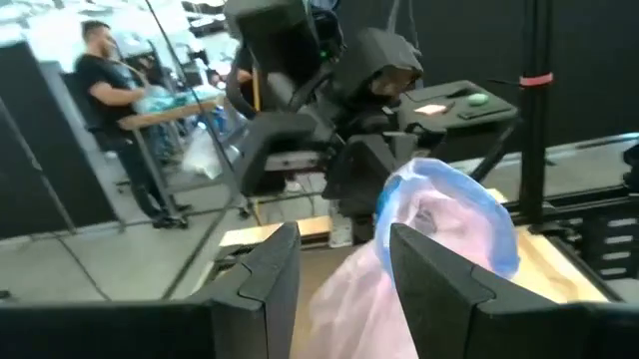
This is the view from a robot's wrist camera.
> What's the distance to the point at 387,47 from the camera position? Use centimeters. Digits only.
22.6
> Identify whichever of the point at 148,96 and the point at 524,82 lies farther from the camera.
point at 148,96
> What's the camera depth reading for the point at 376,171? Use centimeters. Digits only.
22.7
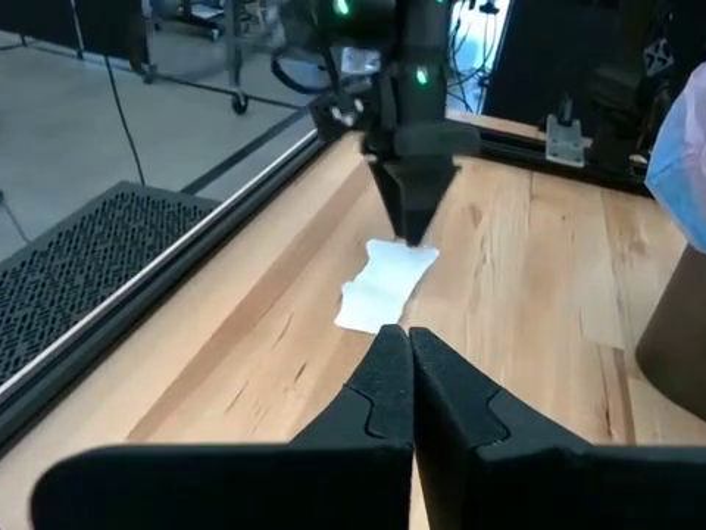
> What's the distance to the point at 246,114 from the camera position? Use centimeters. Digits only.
292.9
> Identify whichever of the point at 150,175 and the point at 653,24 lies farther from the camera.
point at 150,175
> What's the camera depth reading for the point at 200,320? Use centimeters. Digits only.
37.7
